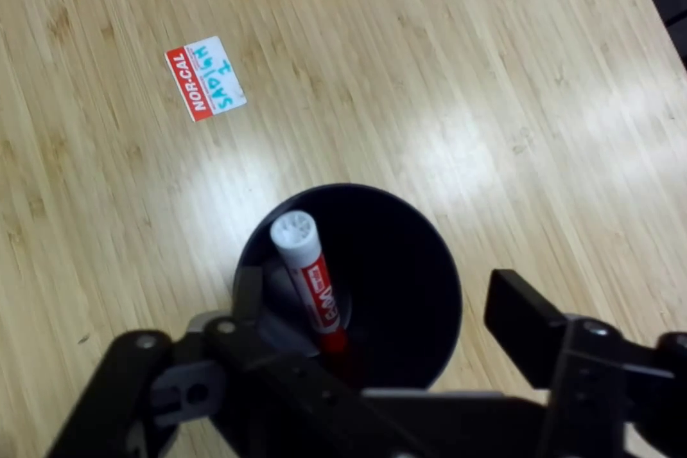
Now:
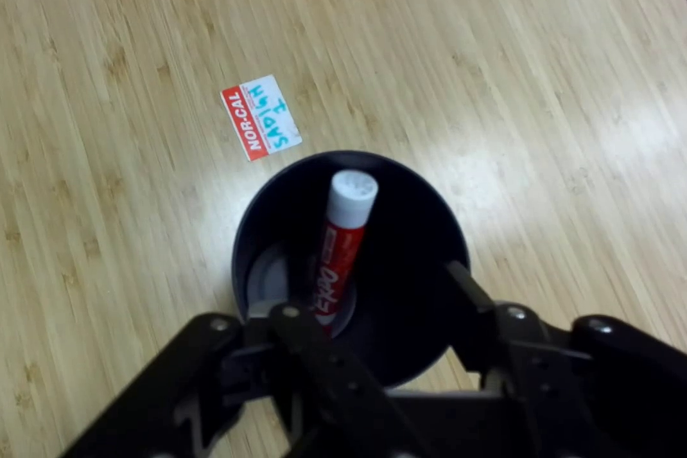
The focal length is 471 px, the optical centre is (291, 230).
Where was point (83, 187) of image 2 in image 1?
[27, 147]
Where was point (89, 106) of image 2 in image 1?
[32, 67]
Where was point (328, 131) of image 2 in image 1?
[273, 91]
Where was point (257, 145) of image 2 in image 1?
[201, 106]
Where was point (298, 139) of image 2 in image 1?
[242, 99]
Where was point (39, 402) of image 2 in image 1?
out of view
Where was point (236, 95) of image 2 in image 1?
[181, 56]
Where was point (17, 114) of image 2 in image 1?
out of view
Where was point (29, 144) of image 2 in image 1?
out of view
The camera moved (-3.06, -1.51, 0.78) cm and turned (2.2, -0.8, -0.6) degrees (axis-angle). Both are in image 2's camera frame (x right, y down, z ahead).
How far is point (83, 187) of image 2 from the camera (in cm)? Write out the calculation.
In image 1: (27, 147)
Lens distortion: small
Corrected for the turn = (27, 147) rotated by (-2.2, 0.8, 0.6) degrees = (38, 163)
Disparity in x = 38 − 83 = -45 px
Pixels from centre = 38 − 291 = -253 px
Depth = (focal length × move right − pixels from centre × move ahead) ÷ disparity = (471 × (-3.06) − (-253) × 0.78) ÷ (-45) = (-1441.26 − (-197.34)) ÷ (-45) = -1243.92 ÷ (-45) = 27.6 cm
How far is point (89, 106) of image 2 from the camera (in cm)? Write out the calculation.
In image 1: (32, 67)
Lens distortion: small
Corrected for the turn = (32, 67) rotated by (-2.2, 0.8, 0.6) degrees = (45, 86)
Disparity in x = 45 − 89 = -44 px
Pixels from centre = 45 − 291 = -246 px
Depth = (focal length × move right − pixels from centre × move ahead) ÷ disparity = (471 × (-3.06) − (-246) × 0.78) ÷ (-44) = (-1441.26 − (-191.88)) ÷ (-44) = -1249.38 ÷ (-44) = 28.4 cm
